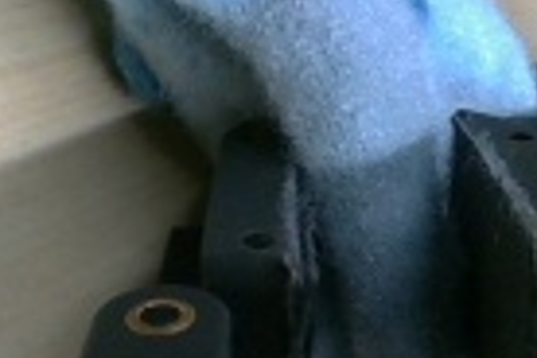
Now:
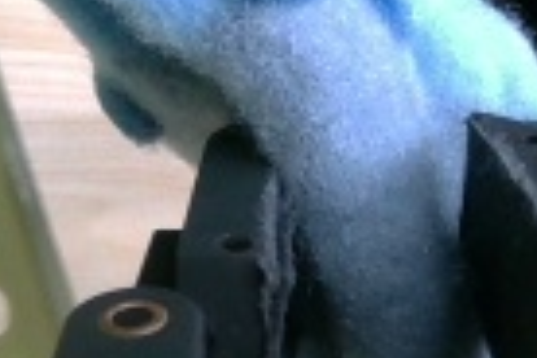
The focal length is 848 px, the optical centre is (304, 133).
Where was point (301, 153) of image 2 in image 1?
moved
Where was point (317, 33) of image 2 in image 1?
moved
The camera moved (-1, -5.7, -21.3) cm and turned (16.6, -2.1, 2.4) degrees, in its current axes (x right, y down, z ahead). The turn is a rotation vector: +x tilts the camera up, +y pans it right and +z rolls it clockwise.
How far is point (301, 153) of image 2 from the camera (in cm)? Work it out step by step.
Same point in image 1: it moved, so can't triangulate
Depth by eye ≈ 8.6 cm
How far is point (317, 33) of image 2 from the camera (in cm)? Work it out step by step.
Same point in image 1: it moved, so can't triangulate
Depth by eye ≈ 8.7 cm
